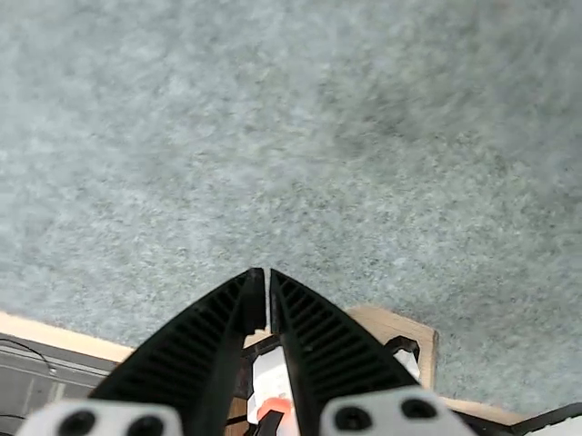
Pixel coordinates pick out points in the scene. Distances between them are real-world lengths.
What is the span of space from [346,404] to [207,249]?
0.456 feet

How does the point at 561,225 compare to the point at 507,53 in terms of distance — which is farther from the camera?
the point at 561,225

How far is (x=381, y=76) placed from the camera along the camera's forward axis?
0.536ft

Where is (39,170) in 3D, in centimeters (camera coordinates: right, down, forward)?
(-10.3, -1.8, 17.9)

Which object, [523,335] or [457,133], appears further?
[523,335]

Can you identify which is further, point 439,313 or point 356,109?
point 439,313

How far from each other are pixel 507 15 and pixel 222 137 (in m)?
0.118

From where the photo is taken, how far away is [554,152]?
18.5 cm

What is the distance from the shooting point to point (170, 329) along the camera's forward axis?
100 mm

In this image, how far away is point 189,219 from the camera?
19.5 centimetres

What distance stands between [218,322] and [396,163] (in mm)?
114

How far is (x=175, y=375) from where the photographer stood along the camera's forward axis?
0.086 meters

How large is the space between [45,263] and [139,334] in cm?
6.4

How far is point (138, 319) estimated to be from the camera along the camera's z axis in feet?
0.748

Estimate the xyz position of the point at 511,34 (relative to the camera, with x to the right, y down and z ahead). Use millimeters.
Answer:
(87, -68, 157)

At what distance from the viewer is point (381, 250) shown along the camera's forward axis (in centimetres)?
20.9

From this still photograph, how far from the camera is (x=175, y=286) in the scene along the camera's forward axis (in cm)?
21.7
